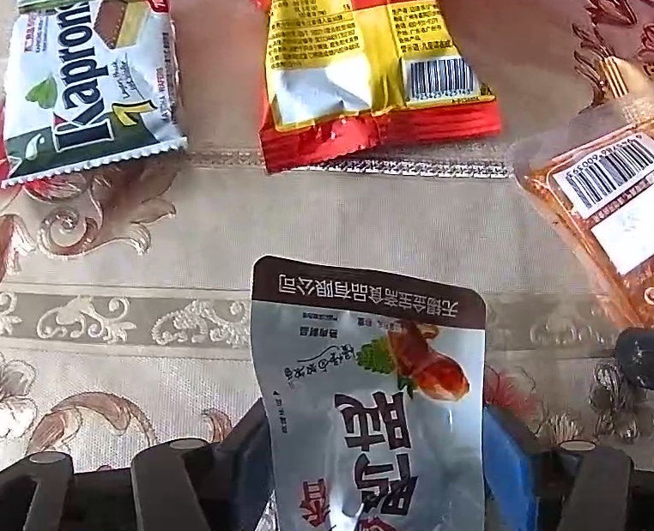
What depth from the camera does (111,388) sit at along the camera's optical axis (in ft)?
0.55

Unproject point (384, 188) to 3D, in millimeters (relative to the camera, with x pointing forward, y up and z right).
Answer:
(196, 24, 17)

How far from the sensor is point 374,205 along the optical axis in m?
0.19

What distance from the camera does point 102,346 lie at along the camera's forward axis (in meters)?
0.17

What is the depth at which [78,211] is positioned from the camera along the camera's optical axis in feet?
0.61

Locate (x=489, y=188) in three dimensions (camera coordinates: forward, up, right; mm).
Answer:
(198, 25, 51)

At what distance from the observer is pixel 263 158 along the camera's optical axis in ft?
0.65

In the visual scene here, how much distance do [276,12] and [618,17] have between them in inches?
5.73

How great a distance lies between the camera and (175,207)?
0.19 m

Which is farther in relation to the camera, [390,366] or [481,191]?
[481,191]

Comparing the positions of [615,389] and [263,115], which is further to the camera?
[263,115]

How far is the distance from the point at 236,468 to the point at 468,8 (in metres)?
0.20

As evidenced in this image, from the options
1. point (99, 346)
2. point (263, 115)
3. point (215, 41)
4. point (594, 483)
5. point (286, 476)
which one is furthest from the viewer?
point (215, 41)

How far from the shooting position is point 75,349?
0.17m

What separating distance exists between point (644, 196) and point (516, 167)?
0.04 m

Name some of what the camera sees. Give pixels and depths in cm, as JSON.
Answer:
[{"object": "silver pouch", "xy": [383, 420], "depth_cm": 14.7}]

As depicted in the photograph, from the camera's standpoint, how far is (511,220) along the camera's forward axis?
19.4 centimetres

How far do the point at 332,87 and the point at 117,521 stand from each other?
143 mm
